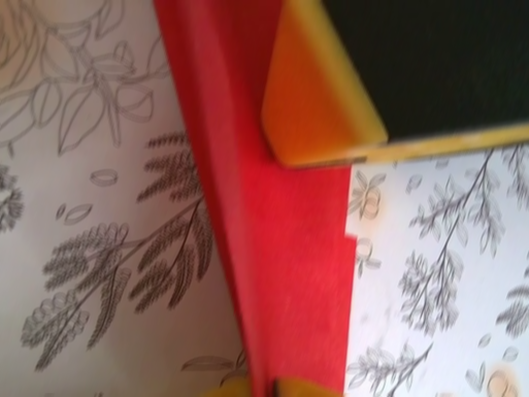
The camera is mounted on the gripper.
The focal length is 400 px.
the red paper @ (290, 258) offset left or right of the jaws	Right 0.5 cm.
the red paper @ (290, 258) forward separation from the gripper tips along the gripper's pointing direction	2.5 cm.
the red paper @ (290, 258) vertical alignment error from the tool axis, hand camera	Up 2.3 cm.
